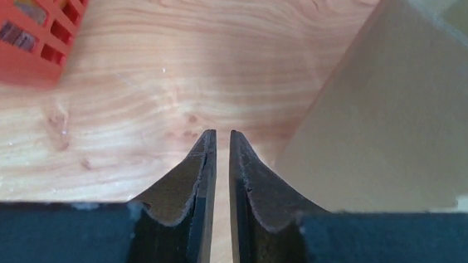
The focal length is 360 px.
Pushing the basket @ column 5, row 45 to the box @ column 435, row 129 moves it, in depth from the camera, closer
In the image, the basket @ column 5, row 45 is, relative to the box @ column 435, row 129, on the left.
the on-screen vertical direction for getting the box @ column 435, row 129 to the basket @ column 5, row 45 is up
